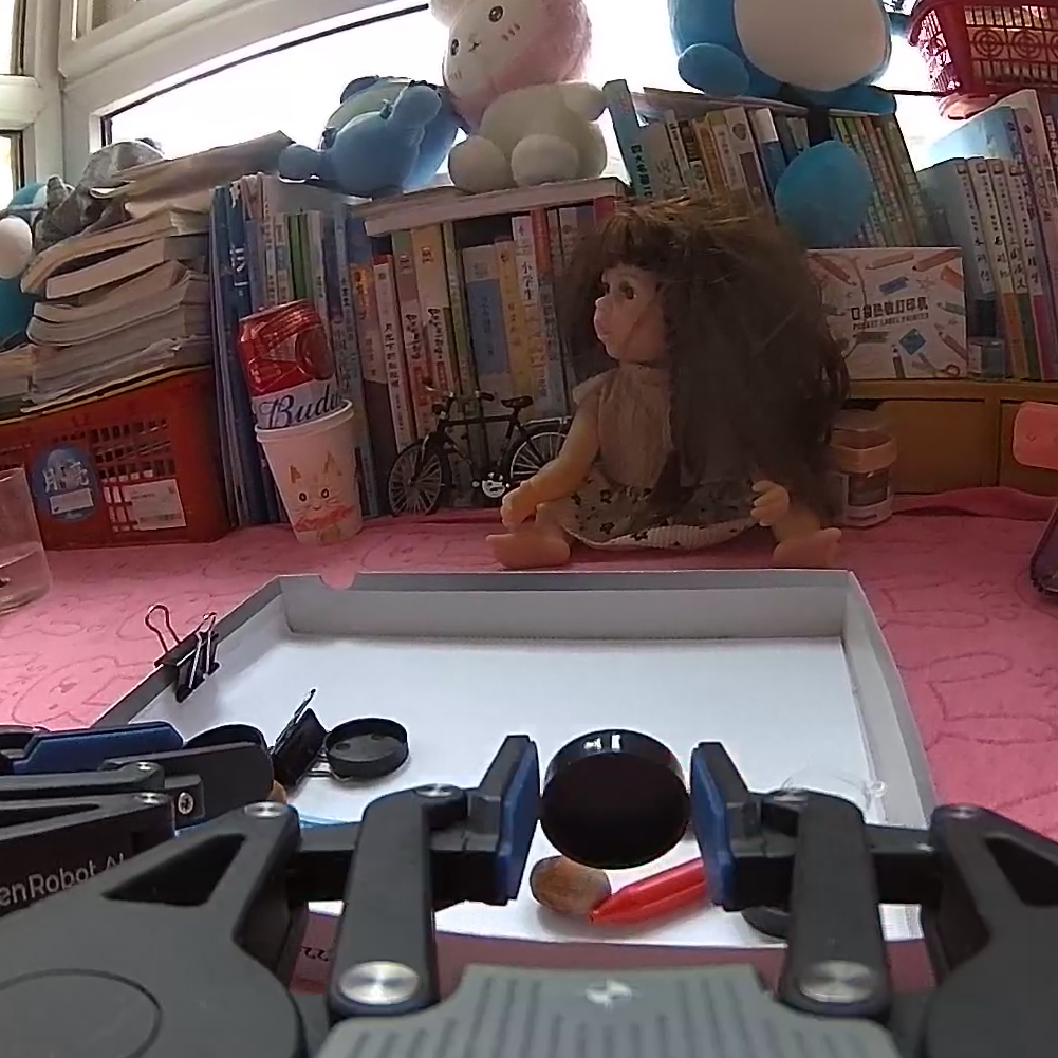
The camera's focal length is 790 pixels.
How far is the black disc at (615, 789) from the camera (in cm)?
15.5
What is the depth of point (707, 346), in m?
0.43
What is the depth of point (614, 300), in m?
0.47
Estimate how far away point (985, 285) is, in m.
0.50
